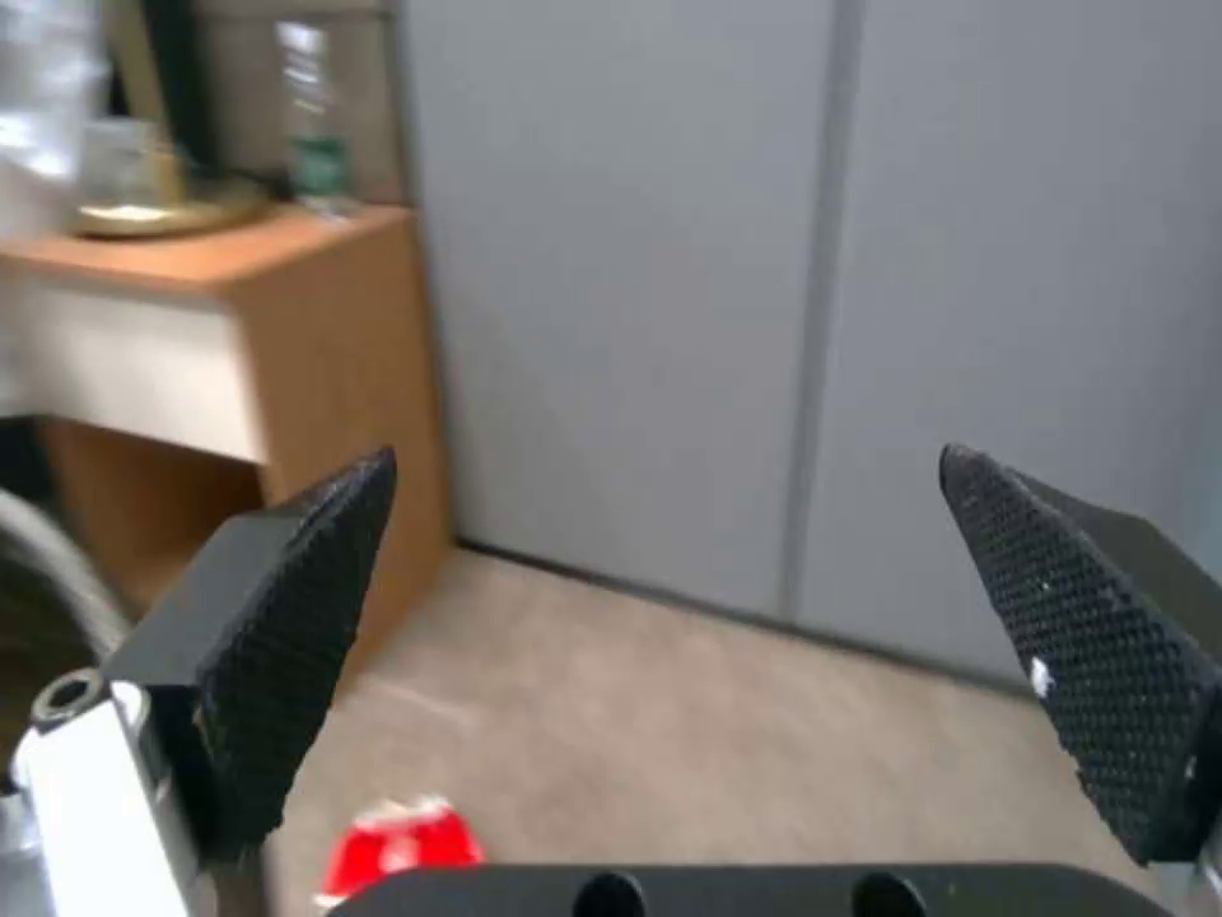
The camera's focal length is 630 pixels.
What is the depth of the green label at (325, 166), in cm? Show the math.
Actual span: about 6.4 cm
Edge pixels: (292, 166), (346, 166)
Span in the image = 346 - 292 = 54 px
Distance from the camera = focal length * actual span / span in the image = 630 * 6.4 / 54 = 74.7 cm
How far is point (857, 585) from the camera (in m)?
0.867
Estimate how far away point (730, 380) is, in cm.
82.3
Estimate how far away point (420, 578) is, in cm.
99.1
